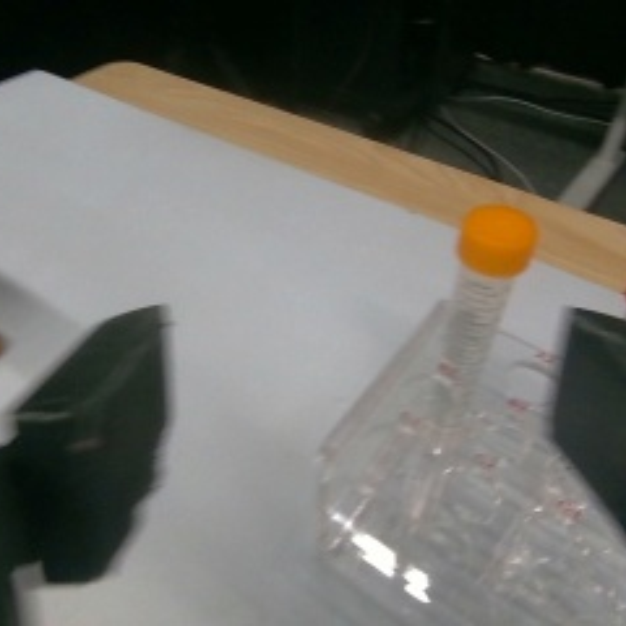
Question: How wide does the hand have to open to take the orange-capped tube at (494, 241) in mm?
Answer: 20

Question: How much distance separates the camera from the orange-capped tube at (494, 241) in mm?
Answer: 155

